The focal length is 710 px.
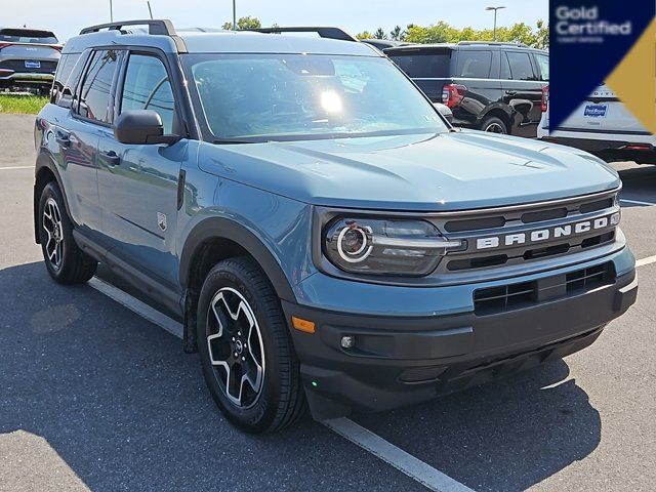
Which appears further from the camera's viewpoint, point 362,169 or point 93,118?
point 93,118

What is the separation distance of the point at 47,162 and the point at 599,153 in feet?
23.8

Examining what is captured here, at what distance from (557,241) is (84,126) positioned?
3.26 metres

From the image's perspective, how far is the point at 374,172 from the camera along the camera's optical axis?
290 centimetres

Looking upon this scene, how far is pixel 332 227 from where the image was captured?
269cm

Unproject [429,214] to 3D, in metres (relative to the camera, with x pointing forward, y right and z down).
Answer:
(2.62, 0.38, -0.12)

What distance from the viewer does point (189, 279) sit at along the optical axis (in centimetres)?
352

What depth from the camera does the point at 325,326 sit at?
8.67 feet

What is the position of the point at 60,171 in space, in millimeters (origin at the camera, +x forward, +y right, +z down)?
(5102, -1922, -535)

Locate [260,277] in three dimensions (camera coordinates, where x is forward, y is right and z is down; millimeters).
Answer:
(2990, -283, 132)

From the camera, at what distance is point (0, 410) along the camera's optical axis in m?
3.47

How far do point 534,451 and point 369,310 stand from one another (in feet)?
3.60

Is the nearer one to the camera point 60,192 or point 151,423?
point 151,423

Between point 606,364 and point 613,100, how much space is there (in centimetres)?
633

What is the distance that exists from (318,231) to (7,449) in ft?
5.67

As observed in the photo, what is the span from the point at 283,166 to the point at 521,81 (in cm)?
1045

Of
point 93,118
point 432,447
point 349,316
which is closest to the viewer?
point 349,316

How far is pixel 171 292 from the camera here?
3.74 m

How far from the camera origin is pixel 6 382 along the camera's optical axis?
3.78 m

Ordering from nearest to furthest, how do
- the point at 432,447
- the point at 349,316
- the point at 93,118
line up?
the point at 349,316, the point at 432,447, the point at 93,118

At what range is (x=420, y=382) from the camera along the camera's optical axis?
9.00 ft

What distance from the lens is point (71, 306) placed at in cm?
499

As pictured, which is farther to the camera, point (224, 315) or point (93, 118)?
point (93, 118)
